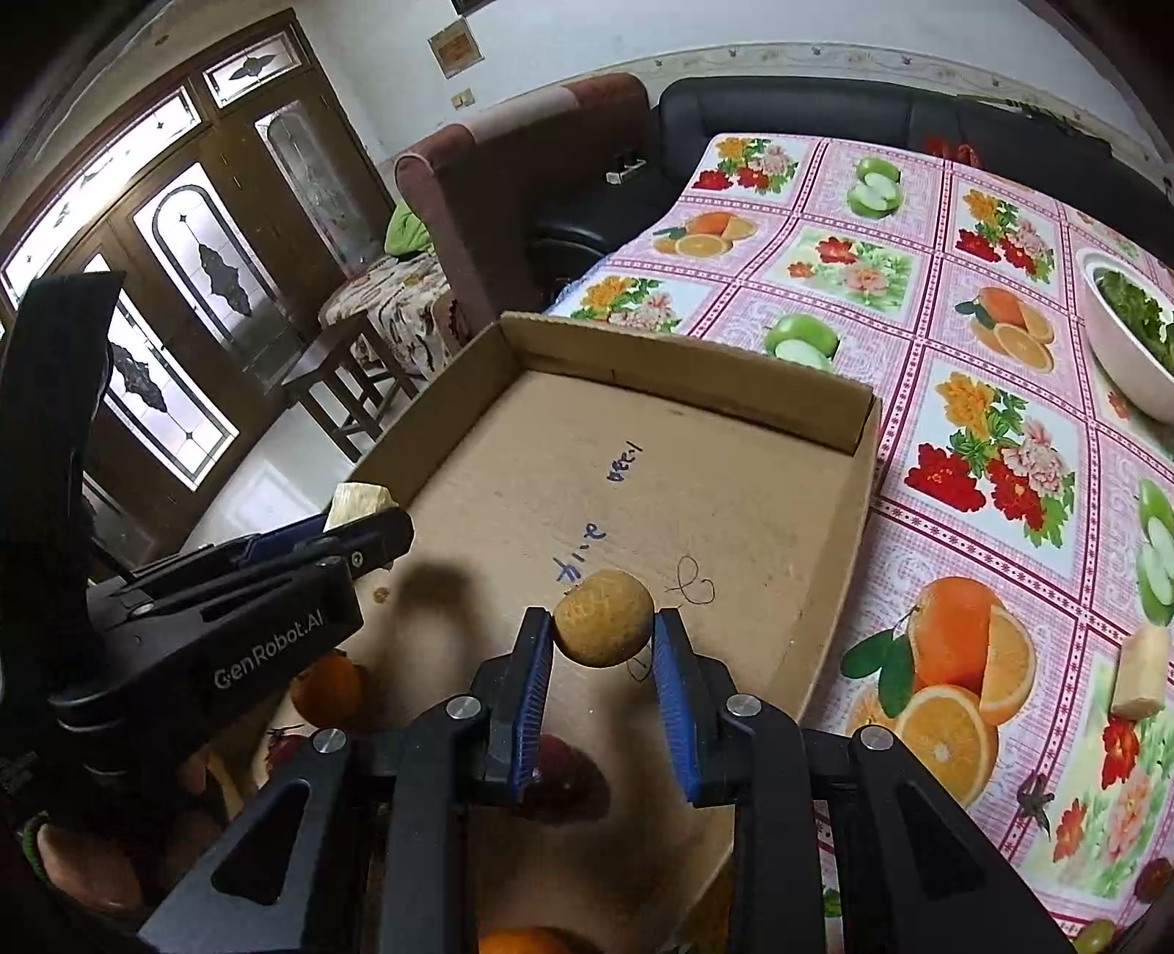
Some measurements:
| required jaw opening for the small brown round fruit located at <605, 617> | 3cm |
